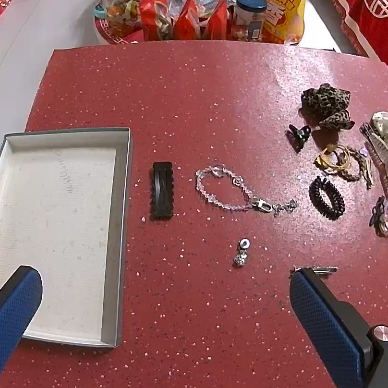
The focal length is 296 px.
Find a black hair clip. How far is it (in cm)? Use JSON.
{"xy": [162, 189], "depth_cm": 39.7}
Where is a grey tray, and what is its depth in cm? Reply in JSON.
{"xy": [118, 239], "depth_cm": 37.2}
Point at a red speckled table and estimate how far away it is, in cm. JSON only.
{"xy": [209, 86], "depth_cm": 48.4}
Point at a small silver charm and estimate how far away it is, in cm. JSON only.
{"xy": [241, 252], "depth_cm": 35.7}
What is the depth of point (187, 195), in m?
0.40
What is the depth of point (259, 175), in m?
0.41
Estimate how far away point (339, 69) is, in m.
0.50
